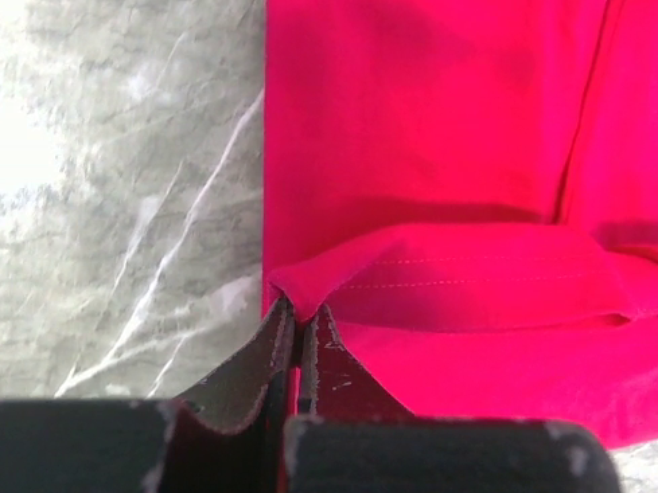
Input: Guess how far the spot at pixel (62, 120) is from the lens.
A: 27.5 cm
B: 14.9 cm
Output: B
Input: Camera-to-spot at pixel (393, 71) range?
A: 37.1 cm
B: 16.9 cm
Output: B
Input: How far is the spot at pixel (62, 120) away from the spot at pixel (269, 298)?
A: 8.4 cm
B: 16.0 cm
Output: A
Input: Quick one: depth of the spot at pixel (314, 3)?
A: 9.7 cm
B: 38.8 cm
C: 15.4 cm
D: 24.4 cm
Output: C
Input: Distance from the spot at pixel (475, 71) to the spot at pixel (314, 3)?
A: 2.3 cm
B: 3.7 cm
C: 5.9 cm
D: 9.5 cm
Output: C
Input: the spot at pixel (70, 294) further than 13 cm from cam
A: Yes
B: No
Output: A
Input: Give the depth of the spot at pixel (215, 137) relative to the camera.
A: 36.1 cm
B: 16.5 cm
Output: B
